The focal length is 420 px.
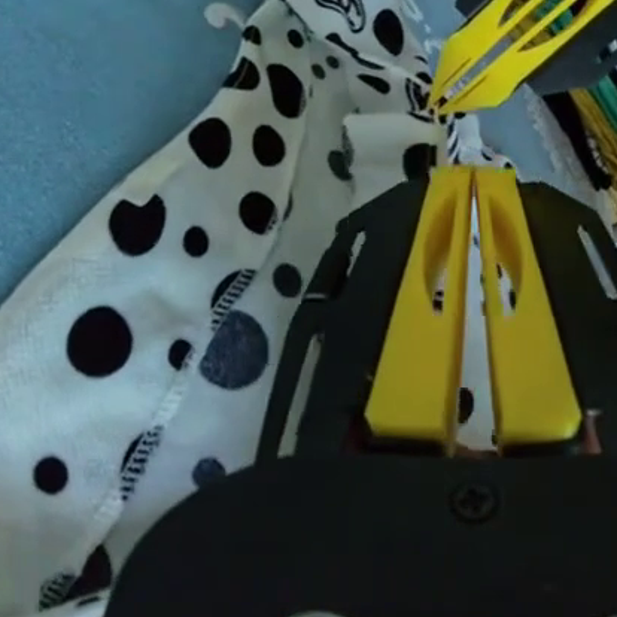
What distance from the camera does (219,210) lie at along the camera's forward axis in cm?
16.2

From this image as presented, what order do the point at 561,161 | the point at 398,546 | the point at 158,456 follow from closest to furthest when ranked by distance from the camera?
the point at 398,546 → the point at 158,456 → the point at 561,161

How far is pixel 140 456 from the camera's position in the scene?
13.0 cm

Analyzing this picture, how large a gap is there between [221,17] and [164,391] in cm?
16.5

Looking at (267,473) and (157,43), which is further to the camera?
(157,43)

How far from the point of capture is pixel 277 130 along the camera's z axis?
0.611 ft

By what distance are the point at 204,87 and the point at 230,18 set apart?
0.152 ft

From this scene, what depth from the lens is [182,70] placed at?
0.528 feet

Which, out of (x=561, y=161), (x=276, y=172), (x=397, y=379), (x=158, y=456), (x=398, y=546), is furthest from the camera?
(x=561, y=161)

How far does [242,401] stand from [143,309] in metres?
0.046

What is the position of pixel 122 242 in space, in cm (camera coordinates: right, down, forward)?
(-6.0, -1.7, 13.3)

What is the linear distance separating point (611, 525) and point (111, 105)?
0.178 m

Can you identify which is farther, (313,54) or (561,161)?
(561,161)

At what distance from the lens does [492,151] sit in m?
0.339

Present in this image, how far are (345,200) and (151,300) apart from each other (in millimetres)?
113

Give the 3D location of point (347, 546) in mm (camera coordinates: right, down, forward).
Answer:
(3, 32, 55)

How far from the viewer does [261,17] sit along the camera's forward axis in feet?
0.609

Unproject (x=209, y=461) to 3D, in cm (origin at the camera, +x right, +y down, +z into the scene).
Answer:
(-3.5, 5.1, 14.4)

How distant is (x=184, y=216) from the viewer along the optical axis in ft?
0.493

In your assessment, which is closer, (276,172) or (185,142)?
(185,142)

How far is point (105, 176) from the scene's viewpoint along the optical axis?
138mm

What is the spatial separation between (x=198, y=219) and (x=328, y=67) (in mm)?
129

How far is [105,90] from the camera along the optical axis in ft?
0.455
